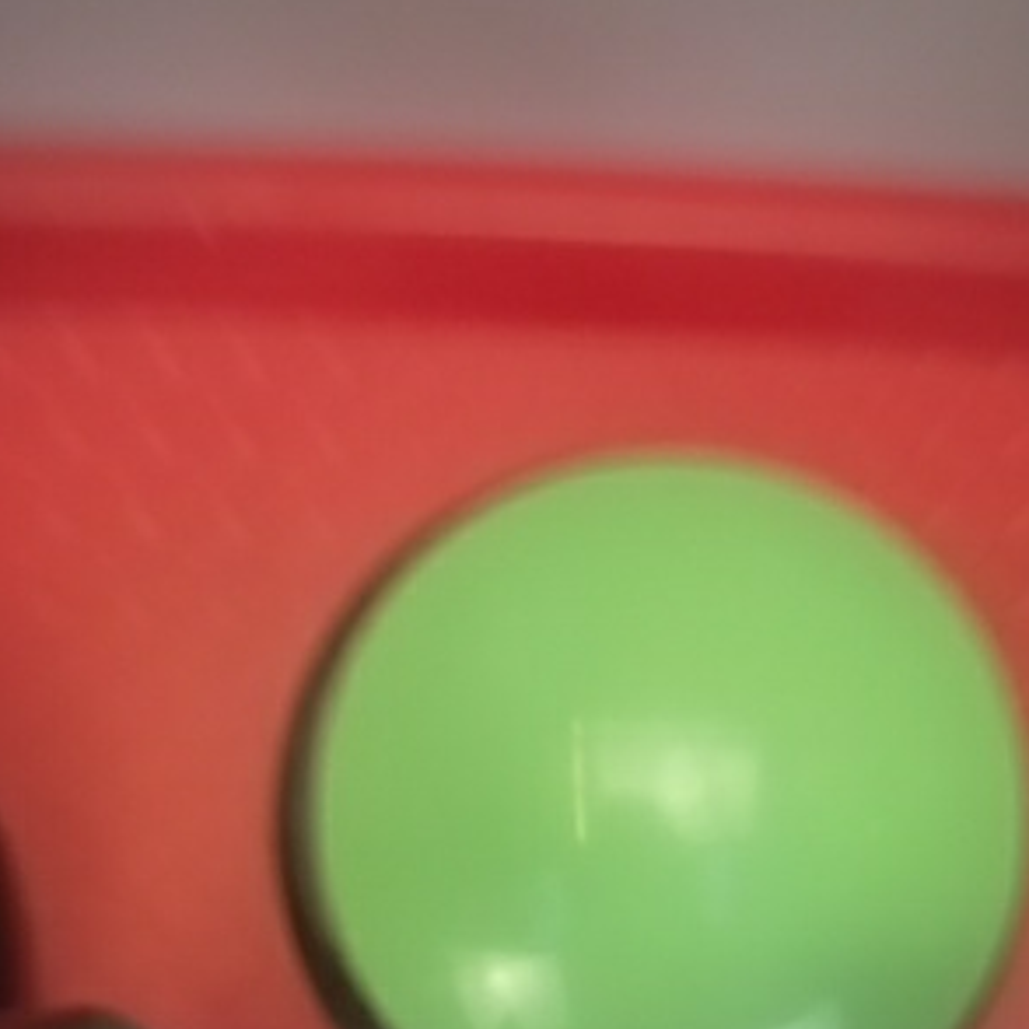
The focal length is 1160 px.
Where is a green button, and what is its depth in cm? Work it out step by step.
Location: (663, 789)
Endpoints: (292, 826), (1027, 826)
Apparent size = 1027 - 292 = 735 px
Real size ≈ 7.3 cm
Depth = focal length × real size / apparent size = 1160 × 7.3 / 735 = 11.5 cm
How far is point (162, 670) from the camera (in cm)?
14.4
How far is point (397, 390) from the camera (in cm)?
15.4
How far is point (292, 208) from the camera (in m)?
0.146
